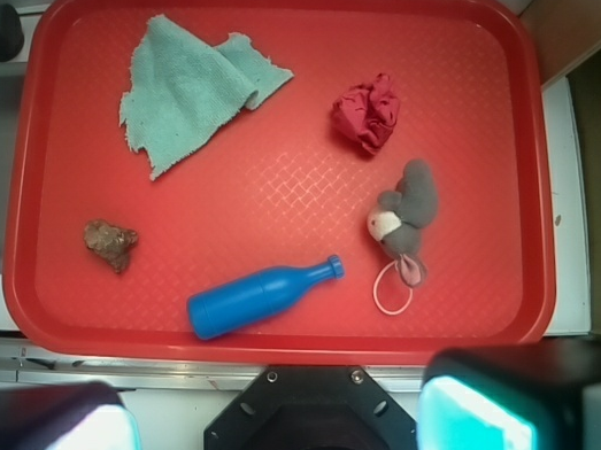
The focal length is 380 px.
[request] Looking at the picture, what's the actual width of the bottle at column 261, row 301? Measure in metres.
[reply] ~0.030 metres
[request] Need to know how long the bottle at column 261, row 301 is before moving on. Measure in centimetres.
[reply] ~10.9 centimetres
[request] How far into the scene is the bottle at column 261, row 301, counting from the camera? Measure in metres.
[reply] ~0.250 metres
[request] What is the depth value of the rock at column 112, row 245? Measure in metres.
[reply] ~0.253 metres
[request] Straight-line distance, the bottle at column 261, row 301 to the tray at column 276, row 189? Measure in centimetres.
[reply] ~8.7 centimetres
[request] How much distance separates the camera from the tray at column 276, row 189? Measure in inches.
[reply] ~11.2 inches
